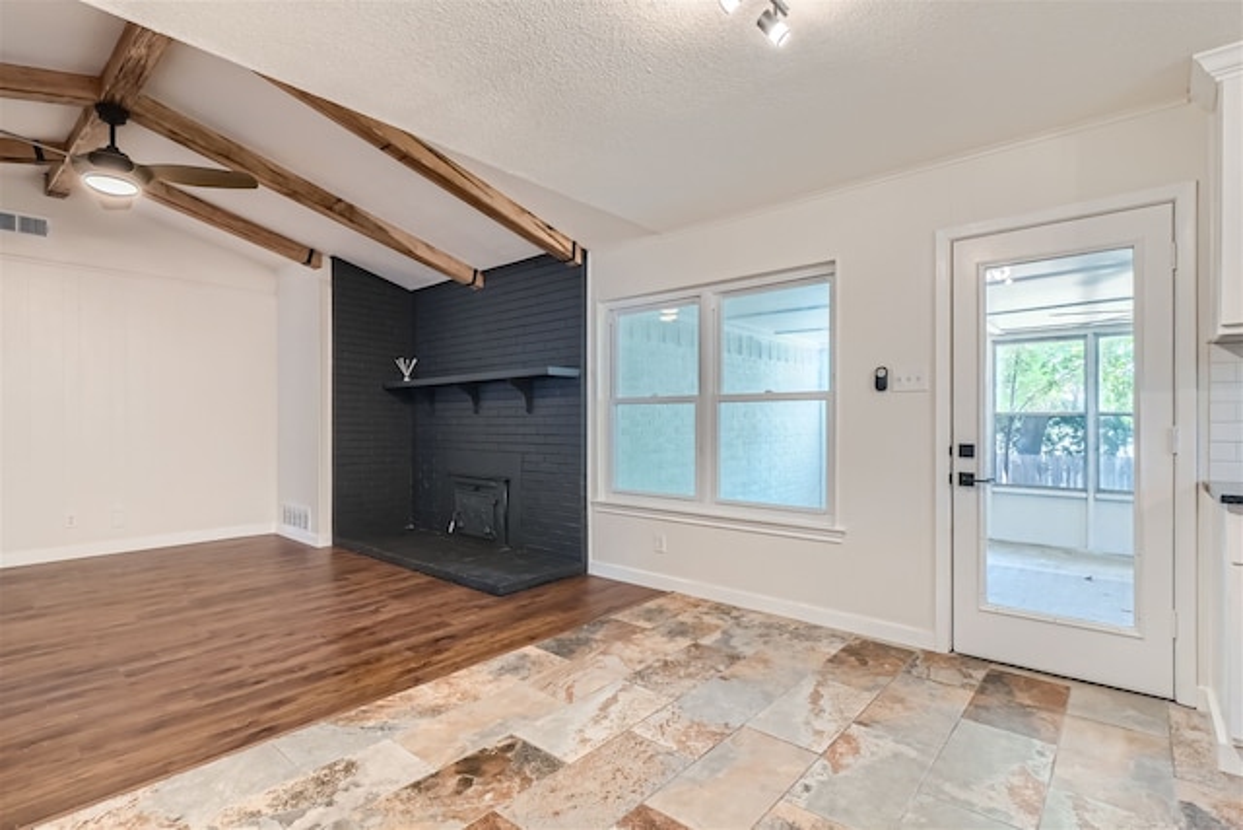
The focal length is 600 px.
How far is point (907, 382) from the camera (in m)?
3.250
